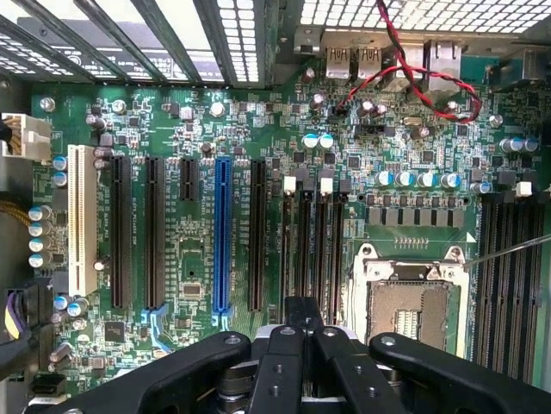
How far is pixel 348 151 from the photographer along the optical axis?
206 millimetres

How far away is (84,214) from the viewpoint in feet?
0.62

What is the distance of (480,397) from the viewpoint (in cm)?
7.8

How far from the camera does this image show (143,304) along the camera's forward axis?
208 millimetres

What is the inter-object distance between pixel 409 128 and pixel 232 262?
0.14 m

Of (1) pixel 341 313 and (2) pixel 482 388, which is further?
(1) pixel 341 313

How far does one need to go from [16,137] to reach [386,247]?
0.702ft

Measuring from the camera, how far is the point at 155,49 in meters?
0.15

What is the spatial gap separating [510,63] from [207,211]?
19.5 cm

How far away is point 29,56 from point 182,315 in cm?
15.9

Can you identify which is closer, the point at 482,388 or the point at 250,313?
the point at 482,388

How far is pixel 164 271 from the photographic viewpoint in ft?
0.68

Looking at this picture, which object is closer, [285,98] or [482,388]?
[482,388]

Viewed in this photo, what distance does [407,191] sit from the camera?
8.20 inches

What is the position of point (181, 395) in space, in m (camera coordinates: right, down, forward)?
(-0.024, 0.048, 0.087)

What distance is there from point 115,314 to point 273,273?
101 mm

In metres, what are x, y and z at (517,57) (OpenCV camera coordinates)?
(0.134, -0.085, 0.186)

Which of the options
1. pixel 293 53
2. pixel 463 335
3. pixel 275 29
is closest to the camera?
pixel 275 29

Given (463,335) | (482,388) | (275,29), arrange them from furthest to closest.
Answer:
(463,335) > (275,29) > (482,388)

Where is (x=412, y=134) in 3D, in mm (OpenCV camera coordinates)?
(83, -46, 204)

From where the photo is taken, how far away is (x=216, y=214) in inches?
7.79

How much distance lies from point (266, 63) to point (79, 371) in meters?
0.21

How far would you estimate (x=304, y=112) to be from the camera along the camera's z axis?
204mm
